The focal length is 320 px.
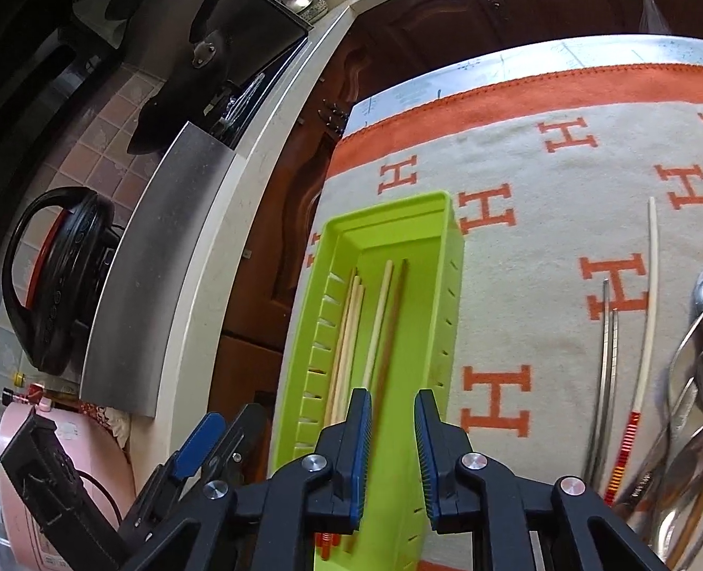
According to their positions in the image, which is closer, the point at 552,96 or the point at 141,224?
the point at 552,96

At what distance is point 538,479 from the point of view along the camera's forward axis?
138 millimetres

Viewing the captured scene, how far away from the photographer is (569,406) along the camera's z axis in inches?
5.74

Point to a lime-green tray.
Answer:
(455, 254)

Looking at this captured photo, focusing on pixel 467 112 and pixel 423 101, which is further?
pixel 423 101

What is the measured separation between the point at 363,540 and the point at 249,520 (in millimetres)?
187

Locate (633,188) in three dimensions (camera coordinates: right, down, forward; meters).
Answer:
(0.201, -0.081, 0.161)

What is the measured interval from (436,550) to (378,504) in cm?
5.6

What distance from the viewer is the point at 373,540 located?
18.1cm

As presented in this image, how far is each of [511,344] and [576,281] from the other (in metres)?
0.062

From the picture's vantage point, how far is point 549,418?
151 millimetres

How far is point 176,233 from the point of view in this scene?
0.329 meters

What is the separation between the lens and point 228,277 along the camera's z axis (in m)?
0.317

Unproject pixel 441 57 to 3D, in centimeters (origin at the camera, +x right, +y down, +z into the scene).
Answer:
(21.6, -62.6, 68.9)

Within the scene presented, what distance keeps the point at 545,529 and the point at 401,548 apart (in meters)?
0.124

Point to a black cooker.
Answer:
(61, 276)

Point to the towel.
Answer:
(534, 181)

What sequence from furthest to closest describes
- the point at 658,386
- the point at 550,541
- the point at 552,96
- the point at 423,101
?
the point at 423,101
the point at 552,96
the point at 658,386
the point at 550,541

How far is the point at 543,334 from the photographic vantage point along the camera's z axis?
0.570ft

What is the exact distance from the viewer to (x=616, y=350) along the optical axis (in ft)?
0.455
